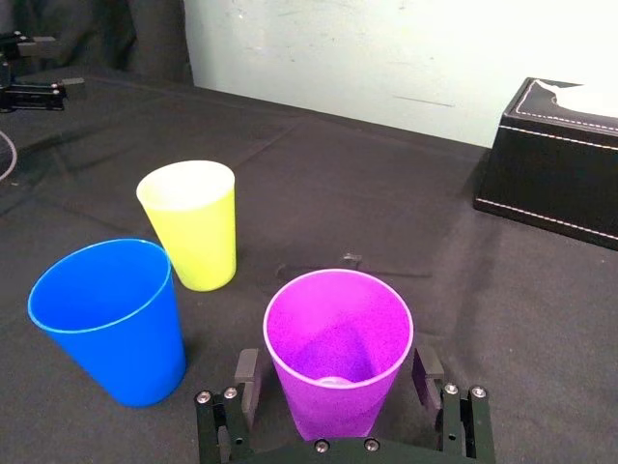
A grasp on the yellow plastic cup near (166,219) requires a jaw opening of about 54 mm.
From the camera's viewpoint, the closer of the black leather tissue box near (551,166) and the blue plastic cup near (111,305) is the blue plastic cup.
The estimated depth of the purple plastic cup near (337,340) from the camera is 214 mm.
